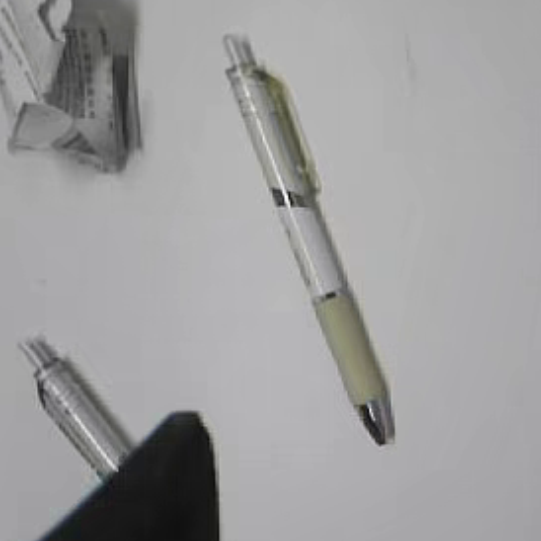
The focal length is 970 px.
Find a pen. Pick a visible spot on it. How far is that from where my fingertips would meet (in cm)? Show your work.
Where the fingertips would meet: at (391, 485), depth ~ 12.1 cm
Pen: at (263, 99), depth ~ 31.8 cm
Forward = object depth - fingertip depth = 31.8 - 12.1 = 19.7 cm
Right of the fingertips ~ -4.4 cm
Down from the fingertips ~ -8.5 cm
Distance = sqrt(forward**2 + right**2 + down**2) = sqrt(19.7**2 + (-4.4)**2 + (-8.5)**2) = 21.9 cm
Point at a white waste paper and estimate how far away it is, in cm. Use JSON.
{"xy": [66, 81], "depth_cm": 32.2}
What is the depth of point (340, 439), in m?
0.33
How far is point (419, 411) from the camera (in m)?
0.33
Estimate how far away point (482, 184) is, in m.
0.32
